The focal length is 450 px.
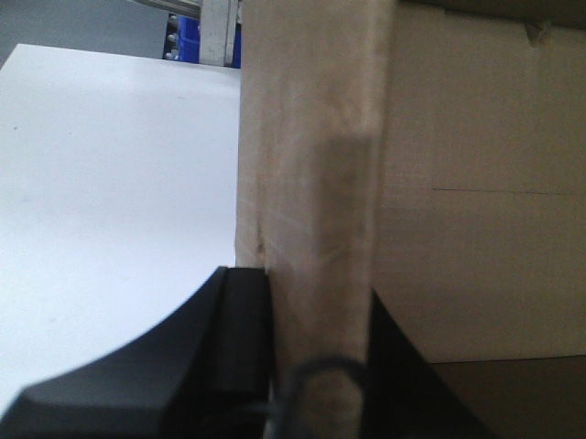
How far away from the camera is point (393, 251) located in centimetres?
33.5

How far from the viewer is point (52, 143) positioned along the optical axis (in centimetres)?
59.3

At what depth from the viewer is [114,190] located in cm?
56.9

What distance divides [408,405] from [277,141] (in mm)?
69

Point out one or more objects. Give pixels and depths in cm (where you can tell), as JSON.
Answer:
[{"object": "blue bin", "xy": [188, 27]}, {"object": "metal post", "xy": [218, 31], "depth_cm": 72.7}]

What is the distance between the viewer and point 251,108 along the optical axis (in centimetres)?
18.7

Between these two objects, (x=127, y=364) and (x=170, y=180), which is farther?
(x=170, y=180)

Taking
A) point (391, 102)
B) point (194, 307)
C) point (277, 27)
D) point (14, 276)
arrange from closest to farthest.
1. point (194, 307)
2. point (277, 27)
3. point (391, 102)
4. point (14, 276)

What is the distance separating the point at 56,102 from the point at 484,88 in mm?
550

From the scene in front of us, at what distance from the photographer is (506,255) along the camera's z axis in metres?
0.35

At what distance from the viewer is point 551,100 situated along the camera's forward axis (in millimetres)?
358

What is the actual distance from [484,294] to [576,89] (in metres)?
0.18

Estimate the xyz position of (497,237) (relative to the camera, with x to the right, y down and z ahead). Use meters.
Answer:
(0.166, 0.030, 0.351)

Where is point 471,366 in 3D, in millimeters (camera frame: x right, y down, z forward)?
(143, 127, 345)

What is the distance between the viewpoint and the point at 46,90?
25.44 inches

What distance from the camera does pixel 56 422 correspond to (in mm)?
50

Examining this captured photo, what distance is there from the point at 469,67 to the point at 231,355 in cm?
32.6

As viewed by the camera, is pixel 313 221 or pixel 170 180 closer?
pixel 313 221
